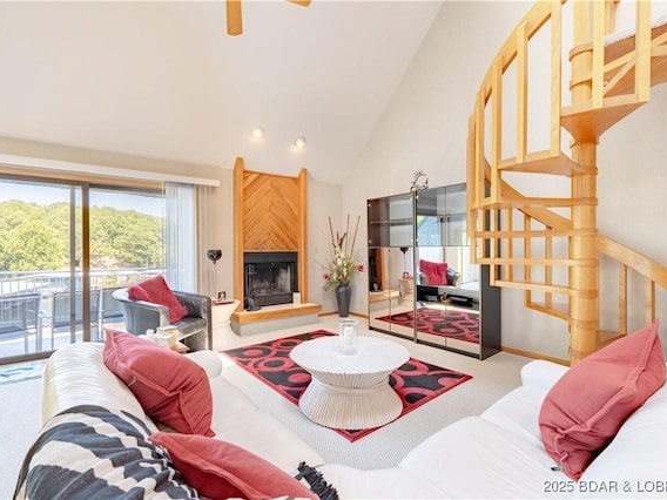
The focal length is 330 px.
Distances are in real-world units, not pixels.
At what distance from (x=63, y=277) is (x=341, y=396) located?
3.34 meters

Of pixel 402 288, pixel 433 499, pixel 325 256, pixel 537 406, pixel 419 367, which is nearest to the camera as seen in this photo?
pixel 433 499

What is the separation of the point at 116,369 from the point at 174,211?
10.8 ft

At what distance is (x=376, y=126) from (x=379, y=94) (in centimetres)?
51

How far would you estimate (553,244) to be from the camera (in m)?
3.14

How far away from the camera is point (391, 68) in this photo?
441 centimetres

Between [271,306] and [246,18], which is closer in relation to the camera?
[246,18]

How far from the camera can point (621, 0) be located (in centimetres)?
263

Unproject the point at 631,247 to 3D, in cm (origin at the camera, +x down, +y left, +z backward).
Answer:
(-2, -241, -267)

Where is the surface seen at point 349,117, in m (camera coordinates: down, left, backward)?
(-1.90, -0.23, -4.76)

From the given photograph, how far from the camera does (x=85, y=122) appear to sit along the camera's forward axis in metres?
3.40

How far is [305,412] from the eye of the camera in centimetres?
226

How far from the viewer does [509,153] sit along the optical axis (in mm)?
3542

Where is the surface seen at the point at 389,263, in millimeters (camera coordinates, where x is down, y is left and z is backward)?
(180, -749, -4446)

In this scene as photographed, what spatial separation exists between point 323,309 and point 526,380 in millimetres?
3914

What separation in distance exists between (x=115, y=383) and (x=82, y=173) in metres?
3.42

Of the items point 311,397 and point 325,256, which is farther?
point 325,256

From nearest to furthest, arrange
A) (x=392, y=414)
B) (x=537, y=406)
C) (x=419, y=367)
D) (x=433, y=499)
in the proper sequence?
(x=433, y=499), (x=537, y=406), (x=392, y=414), (x=419, y=367)

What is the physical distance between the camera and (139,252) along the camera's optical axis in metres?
4.08

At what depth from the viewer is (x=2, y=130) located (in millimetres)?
3172

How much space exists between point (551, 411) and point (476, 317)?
88.6 inches

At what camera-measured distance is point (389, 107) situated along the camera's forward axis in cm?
487

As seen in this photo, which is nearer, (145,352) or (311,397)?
(145,352)
